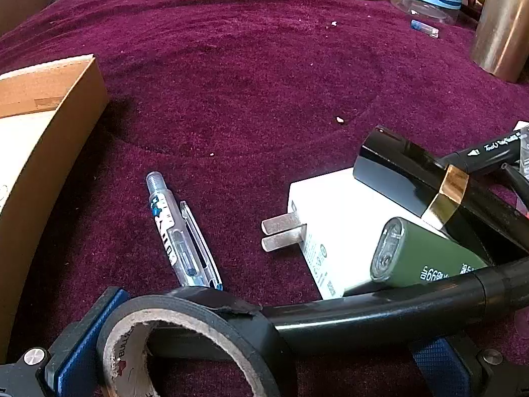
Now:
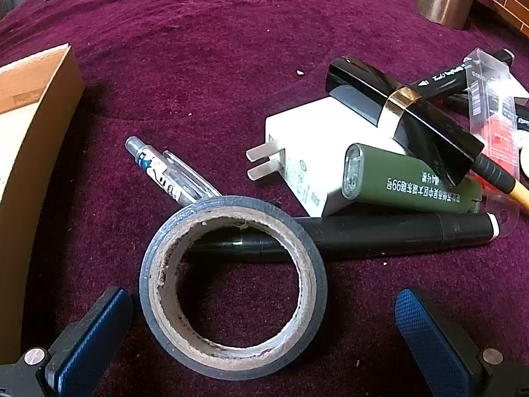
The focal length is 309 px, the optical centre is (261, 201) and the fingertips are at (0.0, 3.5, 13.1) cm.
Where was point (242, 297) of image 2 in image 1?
[232, 379]
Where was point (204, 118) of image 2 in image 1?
[227, 163]
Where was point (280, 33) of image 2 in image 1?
[325, 70]
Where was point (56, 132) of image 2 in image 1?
[69, 148]
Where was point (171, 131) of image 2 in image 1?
[188, 172]
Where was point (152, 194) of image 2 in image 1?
[156, 244]
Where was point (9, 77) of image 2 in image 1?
[32, 79]
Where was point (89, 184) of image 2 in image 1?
[94, 217]
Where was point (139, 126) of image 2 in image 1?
[155, 159]
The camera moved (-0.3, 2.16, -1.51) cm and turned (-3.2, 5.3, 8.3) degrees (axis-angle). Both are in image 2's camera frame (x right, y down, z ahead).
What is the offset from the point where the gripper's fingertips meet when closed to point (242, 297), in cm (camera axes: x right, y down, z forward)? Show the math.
In image 1: (232, 379)
Lens distortion: too large to triangulate
Depth by eye ≈ 11.2 cm
Right of the camera = (x − centre x) × depth ÷ focal length = (242 − 261) × 11.2 ÷ 309 = -0.7 cm
Down from the camera = (y − centre y) × depth ÷ focal length = (297 − 201) × 11.2 ÷ 309 = 3.5 cm
Offset = (right, down, depth) − fingertips = (-0.7, 3.5, 11.2) − (0.0, 3.5, 13.1) = (-0.7, 0.0, -1.9) cm
Between the fingers? yes
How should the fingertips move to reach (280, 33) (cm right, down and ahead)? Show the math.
In image 1: (325, 70)
Lens distortion: too large to triangulate
Depth by eye ≈ 21.9 cm
Right of the camera ≈ 1.5 cm
Down from the camera ≈ -13.3 cm
Offset = (right, down, depth) − fingertips = (1.5, -13.3, 21.9) − (0.0, 3.5, 13.1) = (1.5, -16.8, 8.8) cm
Between the fingers? no
